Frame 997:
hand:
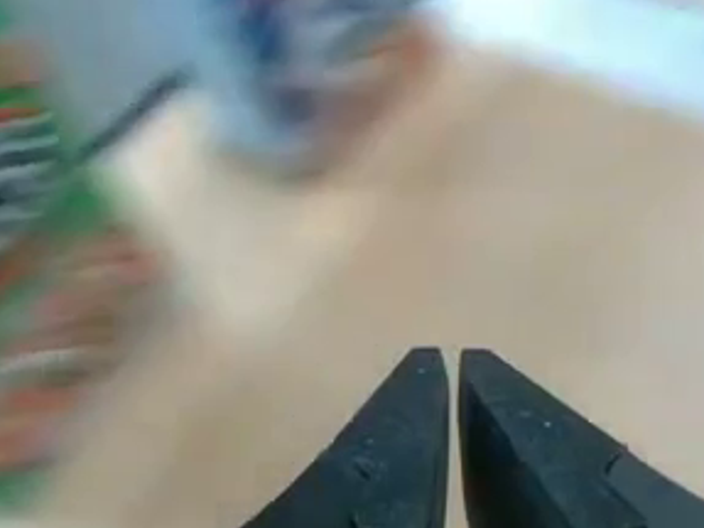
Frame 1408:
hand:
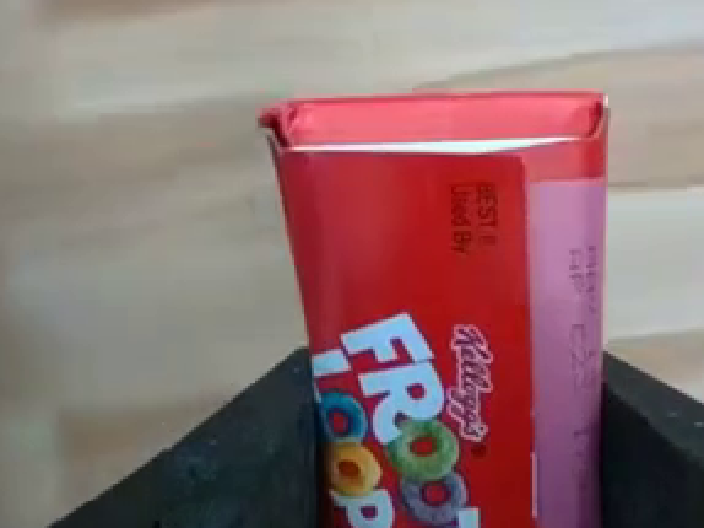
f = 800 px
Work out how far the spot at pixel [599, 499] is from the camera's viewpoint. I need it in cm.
9.1
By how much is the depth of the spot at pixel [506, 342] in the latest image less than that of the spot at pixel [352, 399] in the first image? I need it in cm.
11.0
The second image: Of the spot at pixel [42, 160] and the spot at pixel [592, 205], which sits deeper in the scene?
spot at pixel [42, 160]
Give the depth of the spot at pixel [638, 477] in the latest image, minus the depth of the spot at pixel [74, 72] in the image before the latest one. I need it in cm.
-183.6
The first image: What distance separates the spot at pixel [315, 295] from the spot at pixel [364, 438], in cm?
13.6
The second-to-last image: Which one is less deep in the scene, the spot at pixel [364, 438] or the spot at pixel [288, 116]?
spot at pixel [364, 438]
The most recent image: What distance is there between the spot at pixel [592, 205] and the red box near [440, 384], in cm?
2.5
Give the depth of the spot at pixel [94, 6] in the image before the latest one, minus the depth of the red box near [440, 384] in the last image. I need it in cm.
197.3
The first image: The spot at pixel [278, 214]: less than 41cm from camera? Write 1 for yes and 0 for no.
1
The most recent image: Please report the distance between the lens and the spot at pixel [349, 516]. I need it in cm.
8.7
